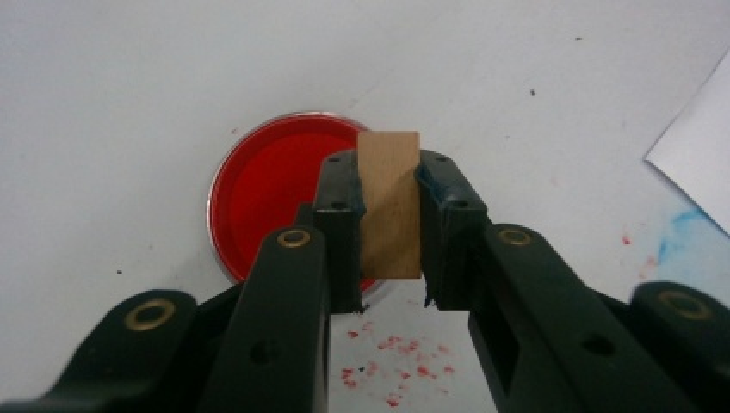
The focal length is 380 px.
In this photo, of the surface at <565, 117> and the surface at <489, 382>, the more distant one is the surface at <565, 117>.
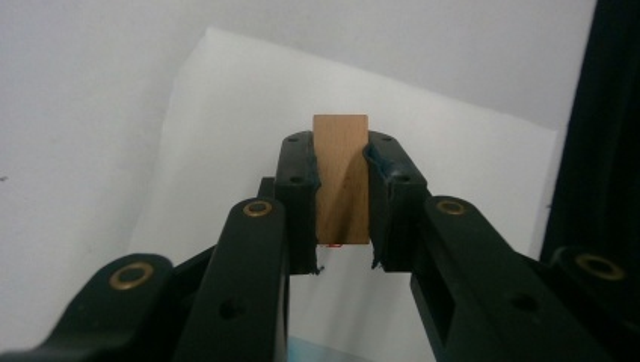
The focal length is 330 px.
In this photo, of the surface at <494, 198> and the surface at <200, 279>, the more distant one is the surface at <494, 198>.
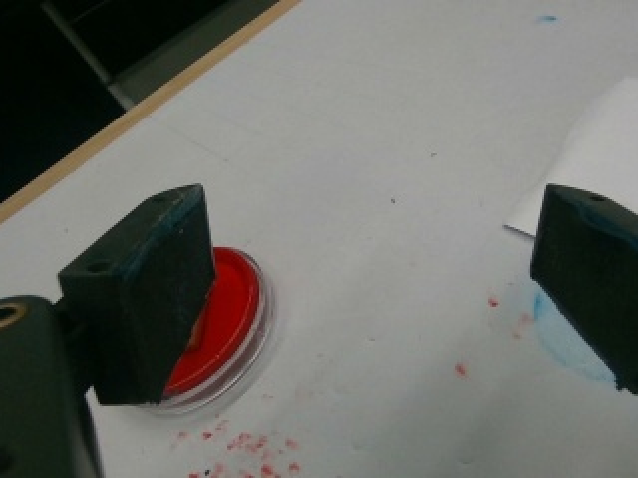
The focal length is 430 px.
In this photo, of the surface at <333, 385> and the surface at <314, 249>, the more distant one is the surface at <314, 249>.
